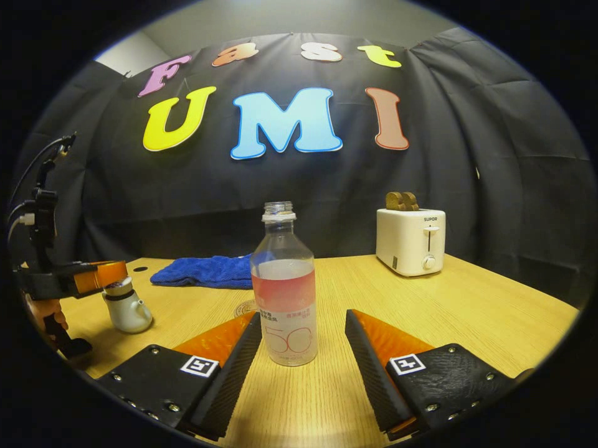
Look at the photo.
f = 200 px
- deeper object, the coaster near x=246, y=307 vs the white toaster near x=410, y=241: the white toaster
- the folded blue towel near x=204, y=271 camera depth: 40.8 centimetres
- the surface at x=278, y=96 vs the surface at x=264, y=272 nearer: the surface at x=264, y=272
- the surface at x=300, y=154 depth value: 54.8 centimetres
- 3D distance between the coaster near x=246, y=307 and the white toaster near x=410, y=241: 33.3 centimetres
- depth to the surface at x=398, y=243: 37.7 centimetres
